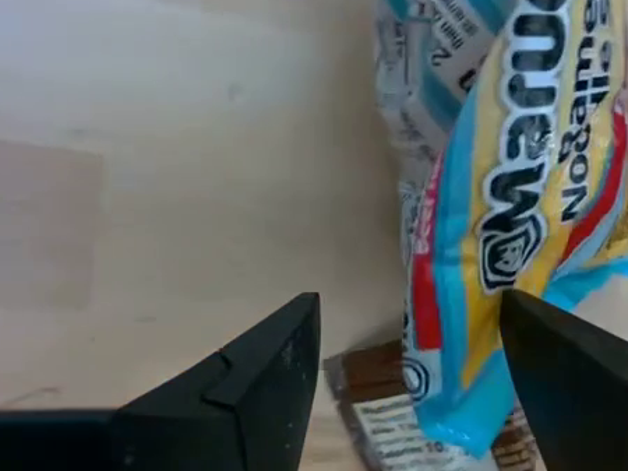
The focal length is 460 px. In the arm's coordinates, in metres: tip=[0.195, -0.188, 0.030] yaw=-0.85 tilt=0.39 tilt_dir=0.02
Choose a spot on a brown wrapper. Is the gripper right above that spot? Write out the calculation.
Brown wrapper: at (387, 417)
Where the gripper would land: (422, 316)
Gap right in the image ~ 0.002 m
Gap up in the image ~ -0.042 m
Image right, in the arm's axes = (cos(yaw), sin(yaw)) = (cos(-0.85), sin(-0.85)) = (0.660, -0.751)
Image up, in the arm's axes = (-sin(yaw), cos(yaw)) = (0.751, 0.660)
Move = gap right * image right + gap up * image up = 0.002 * (0.660, -0.751) + (-0.042) * (0.751, 0.660) = (-0.030, -0.029) m
New position = tip + move = (0.195, -0.188) + (-0.030, -0.029) = (0.165, -0.217) m
Distance to move = sqrt((-0.030)**2 + (-0.029)**2) = 0.042 m
Lined up (within 0.02 m)? 0.042 >= 0.02, so no
